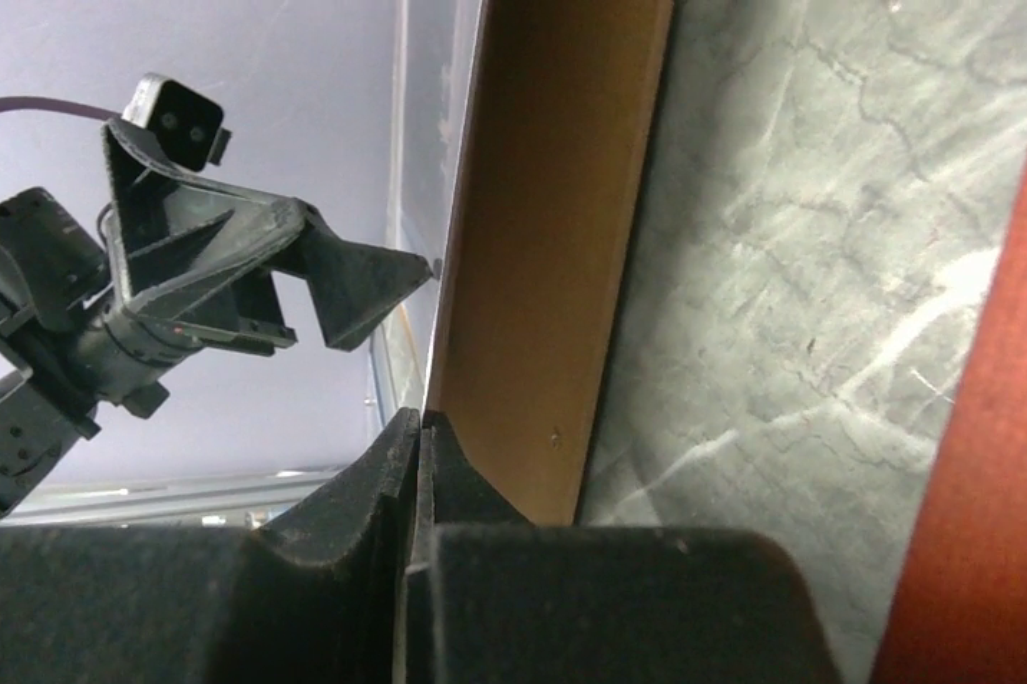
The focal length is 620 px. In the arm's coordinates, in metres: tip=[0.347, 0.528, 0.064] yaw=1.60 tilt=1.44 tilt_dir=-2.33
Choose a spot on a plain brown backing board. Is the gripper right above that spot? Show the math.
Plain brown backing board: pixel (571, 53)
Going straight down, the gripper lands at: (537, 414)
Gap right in the image: about 0.023 m
Gap up in the image: about 0.078 m
Image right, in the arm's axes = (cos(yaw), sin(yaw)) = (cos(1.60), sin(1.60)) = (-0.029, 1.000)
Image up, in the arm's axes = (-sin(yaw), cos(yaw)) = (-1.000, -0.029)
Move = gap right * image right + gap up * image up = 0.023 * (-0.029, 1.000) + 0.078 * (-1.000, -0.029) = (-0.079, 0.021) m
Goal = tip + move = (0.347, 0.528) + (-0.079, 0.021) = (0.268, 0.549) m
Length of the move = sqrt((-0.079)^2 + 0.021^2) = 0.082 m
Lined up (within 0.02 m)? 0.082 >= 0.02, so no
